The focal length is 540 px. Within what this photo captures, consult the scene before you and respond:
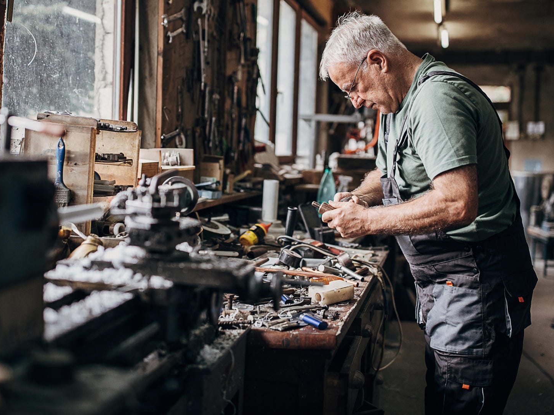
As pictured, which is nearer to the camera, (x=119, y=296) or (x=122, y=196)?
(x=119, y=296)

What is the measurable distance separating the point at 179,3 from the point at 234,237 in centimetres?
130

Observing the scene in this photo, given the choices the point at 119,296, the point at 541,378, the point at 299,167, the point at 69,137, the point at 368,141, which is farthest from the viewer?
the point at 368,141

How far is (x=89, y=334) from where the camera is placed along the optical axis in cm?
84

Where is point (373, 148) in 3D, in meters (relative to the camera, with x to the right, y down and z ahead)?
(0.99, -0.61, 5.60)

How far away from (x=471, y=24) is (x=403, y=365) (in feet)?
21.0

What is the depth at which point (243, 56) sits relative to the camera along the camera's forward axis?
3.93 metres

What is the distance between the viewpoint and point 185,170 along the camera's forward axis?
2538mm

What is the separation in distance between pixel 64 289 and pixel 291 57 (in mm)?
5176

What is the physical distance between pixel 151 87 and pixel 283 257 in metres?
1.15

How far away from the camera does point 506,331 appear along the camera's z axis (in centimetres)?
169

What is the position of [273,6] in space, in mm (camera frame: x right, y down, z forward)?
(-36, -1842, 4938)

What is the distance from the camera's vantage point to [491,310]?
1.68 meters

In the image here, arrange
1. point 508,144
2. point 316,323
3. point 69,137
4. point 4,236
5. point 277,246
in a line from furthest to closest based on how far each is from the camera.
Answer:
point 508,144, point 277,246, point 69,137, point 316,323, point 4,236

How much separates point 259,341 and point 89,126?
3.26 feet

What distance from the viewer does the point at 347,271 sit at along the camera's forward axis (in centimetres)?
218

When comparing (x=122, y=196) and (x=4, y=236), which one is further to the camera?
(x=122, y=196)

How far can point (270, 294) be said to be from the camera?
113 centimetres

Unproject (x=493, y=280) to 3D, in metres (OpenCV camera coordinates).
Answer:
(0.66, 0.22, 1.69)

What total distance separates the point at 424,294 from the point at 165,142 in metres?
1.56

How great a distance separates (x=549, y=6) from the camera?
708cm

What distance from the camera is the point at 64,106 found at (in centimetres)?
234

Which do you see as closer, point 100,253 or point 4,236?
point 4,236
